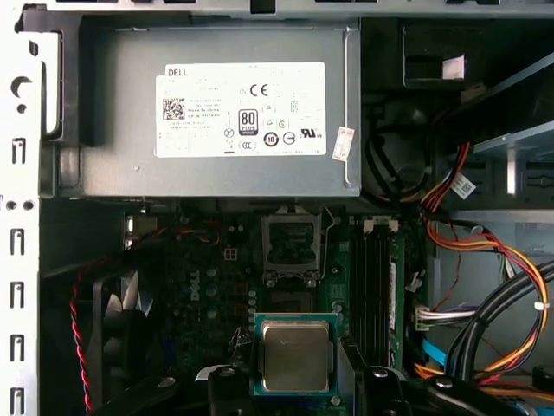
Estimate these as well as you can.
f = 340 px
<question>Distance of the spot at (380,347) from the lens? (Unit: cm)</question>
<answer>Somewhere near 29.6 centimetres.</answer>
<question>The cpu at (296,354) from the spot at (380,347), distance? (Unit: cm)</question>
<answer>Around 17.4 centimetres, point to point.</answer>
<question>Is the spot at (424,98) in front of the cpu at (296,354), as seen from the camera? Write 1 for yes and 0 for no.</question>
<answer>0</answer>
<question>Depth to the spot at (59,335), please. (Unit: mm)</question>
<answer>Roughly 159 millimetres.</answer>
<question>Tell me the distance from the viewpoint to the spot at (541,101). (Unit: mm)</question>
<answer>Its depth is about 194 millimetres.</answer>
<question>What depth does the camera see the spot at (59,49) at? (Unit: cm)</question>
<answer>I'd estimate 14.5 centimetres.</answer>
